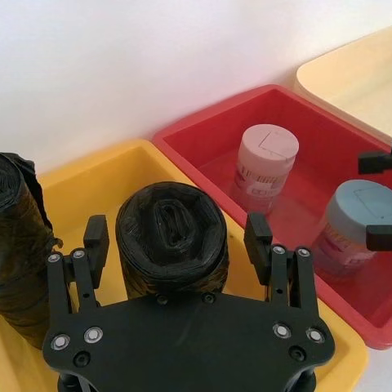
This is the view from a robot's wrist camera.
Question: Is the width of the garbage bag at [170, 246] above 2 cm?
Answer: Yes

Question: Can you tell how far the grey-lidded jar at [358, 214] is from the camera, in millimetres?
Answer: 231

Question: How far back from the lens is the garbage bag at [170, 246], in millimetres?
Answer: 133

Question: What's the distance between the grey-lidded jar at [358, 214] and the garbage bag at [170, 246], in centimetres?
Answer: 16.9

